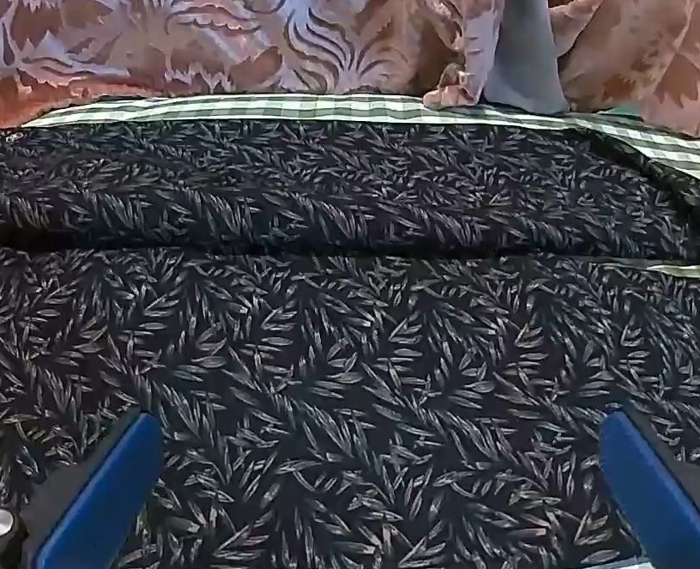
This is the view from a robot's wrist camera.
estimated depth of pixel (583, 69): 408 mm
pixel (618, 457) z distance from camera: 100 mm
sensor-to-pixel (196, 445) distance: 201 mm
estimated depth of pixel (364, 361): 240 mm
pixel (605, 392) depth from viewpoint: 227 mm
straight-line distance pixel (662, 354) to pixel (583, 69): 283 mm
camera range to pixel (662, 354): 247 mm
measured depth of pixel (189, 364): 230 mm
